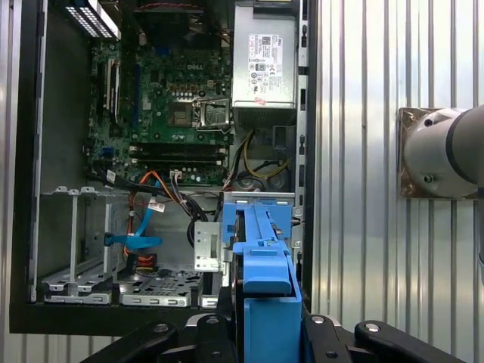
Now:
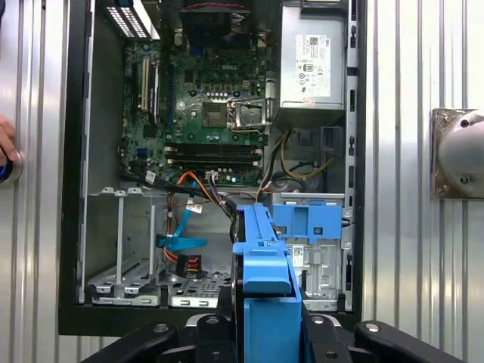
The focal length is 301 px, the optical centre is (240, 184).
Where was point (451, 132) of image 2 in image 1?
[416, 132]
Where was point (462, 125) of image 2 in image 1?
[426, 124]
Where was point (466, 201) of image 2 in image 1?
[432, 200]
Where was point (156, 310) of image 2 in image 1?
[108, 308]
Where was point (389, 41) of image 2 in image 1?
[356, 41]
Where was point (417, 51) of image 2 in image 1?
[383, 51]
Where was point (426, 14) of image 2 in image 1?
[393, 14]
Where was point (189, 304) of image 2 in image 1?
[140, 302]
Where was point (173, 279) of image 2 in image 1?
[135, 278]
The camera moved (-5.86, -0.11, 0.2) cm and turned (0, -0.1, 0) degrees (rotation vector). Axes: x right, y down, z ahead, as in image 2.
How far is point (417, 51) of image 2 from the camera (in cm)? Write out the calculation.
Same point in image 1: (383, 51)
Lens distortion: small
With the camera's turn undone = (383, 51) rotated by (0, 0.1, 0) degrees = (384, 51)
Parallax in x = 384 - 417 = -33 px
Pixels from centre = 384 - 240 = 144 px
Depth = (focal length × move right - pixels from centre × move ahead) / parallax = (301 × (-5.86) - 144 × 0.2) / (-33) = (-1763.86 - 28.8) / (-33) = -1792.66 / (-33) = 54.3 cm
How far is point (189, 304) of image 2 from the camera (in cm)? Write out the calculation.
Same point in image 1: (140, 302)
Lens distortion: small
With the camera's turn undone = (140, 302) rotated by (0, 0.1, 0) degrees = (141, 302)
Parallax in x = 141 - 189 = -48 px
Pixels from centre = 141 - 240 = -99 px
Depth = (focal length × move right - pixels from centre × move ahead) / parallax = (301 × (-5.86) - (-99) × 0.2) / (-48) = (-1763.86 - (-19.8)) / (-48) = -1744.06 / (-48) = 36.3 cm
